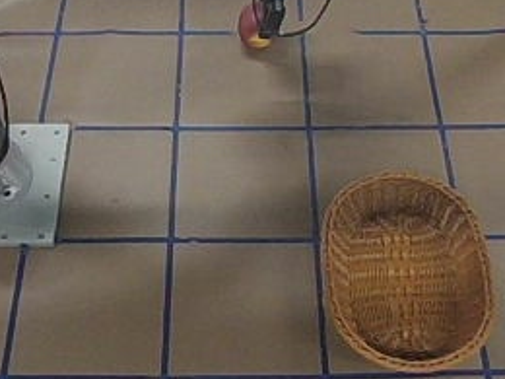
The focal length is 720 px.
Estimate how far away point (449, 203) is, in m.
1.142
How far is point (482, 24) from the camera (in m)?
1.424
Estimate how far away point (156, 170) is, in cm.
125.3
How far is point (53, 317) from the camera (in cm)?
111.5
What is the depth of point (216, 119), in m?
1.307
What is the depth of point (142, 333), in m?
1.096
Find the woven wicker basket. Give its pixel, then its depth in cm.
(408, 273), 112.7 cm
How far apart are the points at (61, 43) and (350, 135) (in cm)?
59.5
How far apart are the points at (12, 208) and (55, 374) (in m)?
0.306
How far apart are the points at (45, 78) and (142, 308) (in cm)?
53.0
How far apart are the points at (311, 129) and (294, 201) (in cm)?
16.3
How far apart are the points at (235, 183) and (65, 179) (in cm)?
29.4
